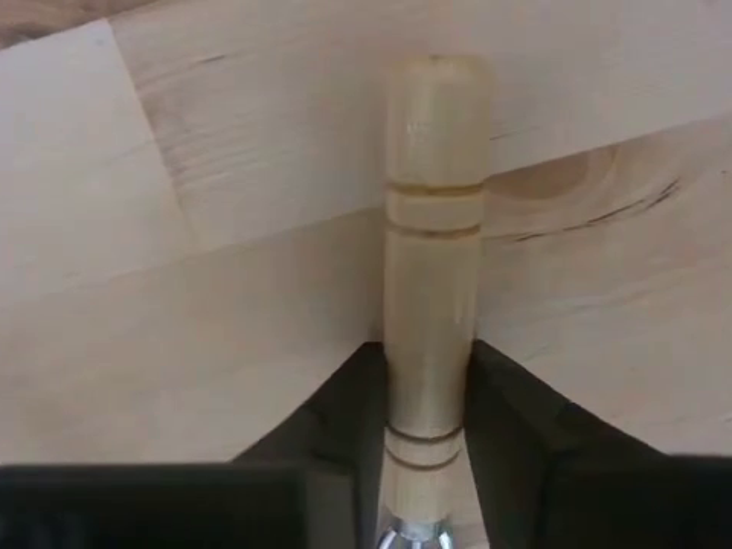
point (310, 389) / point (424, 395) distance (mm) = 32
distance camera to point (369, 499) (mm) = 74
point (372, 426) to point (336, 138) straight line (mm) = 54
farther from camera (point (138, 386) vs point (342, 375)) = point (138, 386)
point (424, 395) depth from viewpoint (mm) = 91
distant one of point (372, 426), point (310, 389) = point (310, 389)
point (336, 138) depth value (mm) = 95
